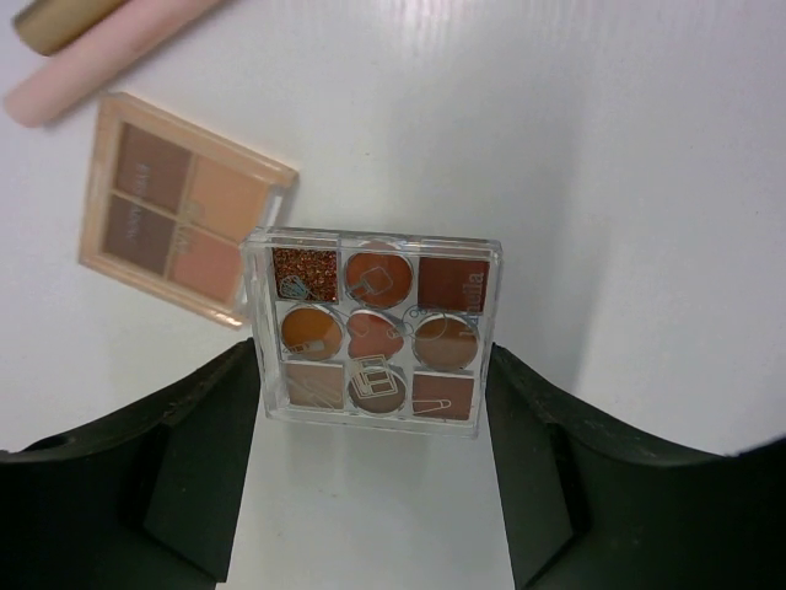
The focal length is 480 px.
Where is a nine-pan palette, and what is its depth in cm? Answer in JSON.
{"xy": [372, 325], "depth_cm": 14.0}
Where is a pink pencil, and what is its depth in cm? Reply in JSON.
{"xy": [132, 31], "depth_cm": 14.8}
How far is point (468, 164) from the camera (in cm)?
16.3
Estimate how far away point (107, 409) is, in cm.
22.9
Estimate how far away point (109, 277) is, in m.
0.196
